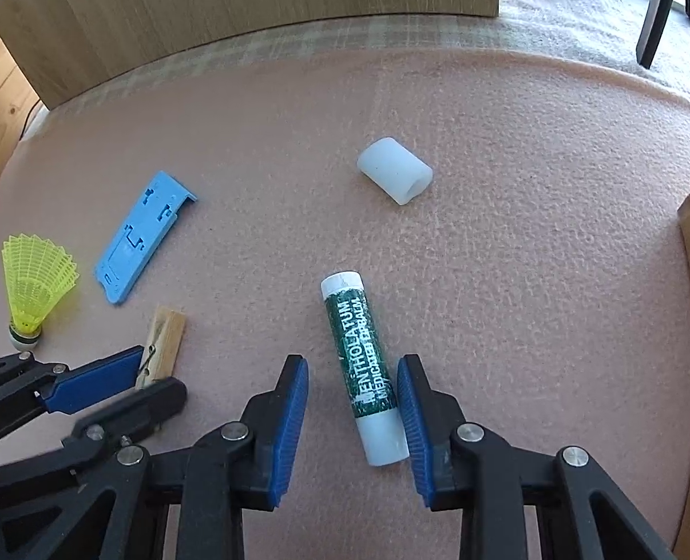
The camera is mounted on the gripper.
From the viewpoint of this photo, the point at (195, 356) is 14.9 centimeters away.
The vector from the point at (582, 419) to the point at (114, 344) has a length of 22.7 centimeters.
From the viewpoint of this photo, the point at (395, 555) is 10.4 centimeters away.
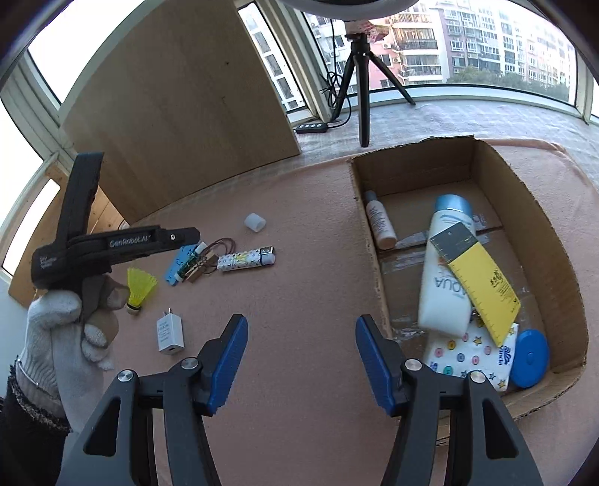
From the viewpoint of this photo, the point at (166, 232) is 20.3 centimeters away.
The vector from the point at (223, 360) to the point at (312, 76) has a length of 45.6 centimeters.
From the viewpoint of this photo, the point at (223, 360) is 8.0 centimeters away.
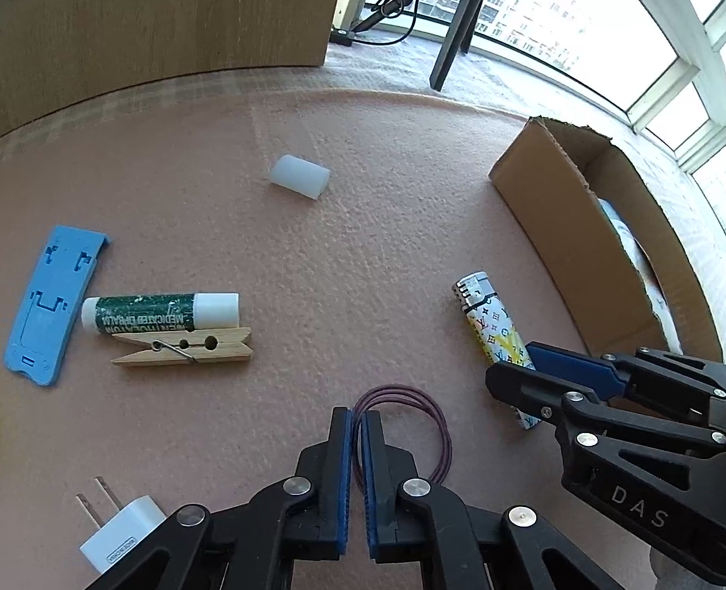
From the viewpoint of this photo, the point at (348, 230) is 17.9 centimeters away.
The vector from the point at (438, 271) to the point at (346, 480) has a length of 13.1 centimeters.
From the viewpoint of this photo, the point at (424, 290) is 17.6 centimeters away.
